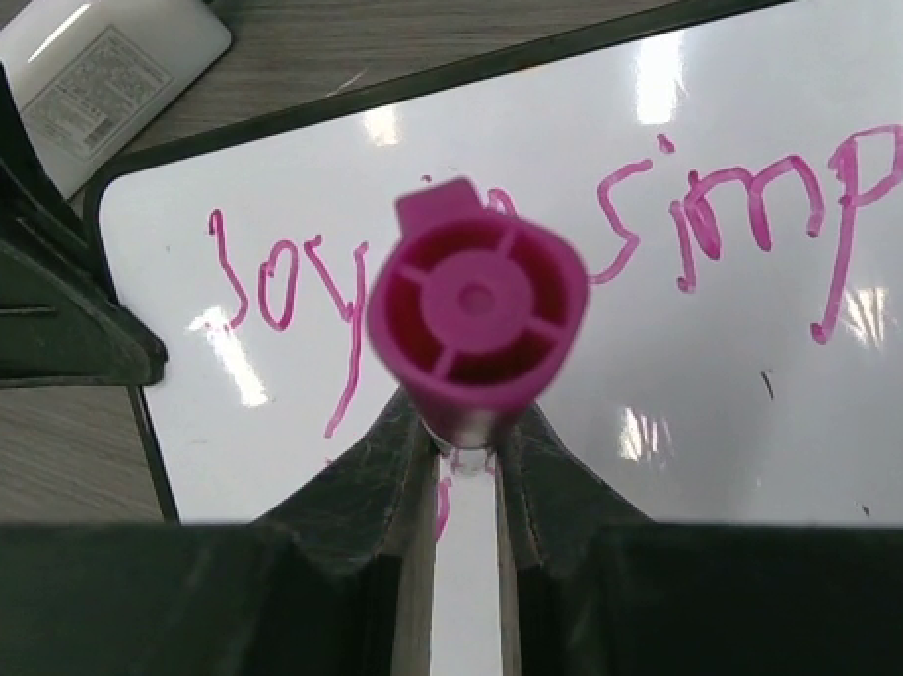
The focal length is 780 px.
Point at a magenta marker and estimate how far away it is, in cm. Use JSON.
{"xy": [482, 294], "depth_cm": 6.2}
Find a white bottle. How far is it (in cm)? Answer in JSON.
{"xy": [121, 32], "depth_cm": 40.0}
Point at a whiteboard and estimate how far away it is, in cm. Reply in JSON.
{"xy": [862, 339], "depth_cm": 16.2}
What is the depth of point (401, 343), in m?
0.063
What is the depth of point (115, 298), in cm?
23.6
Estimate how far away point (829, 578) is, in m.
0.033
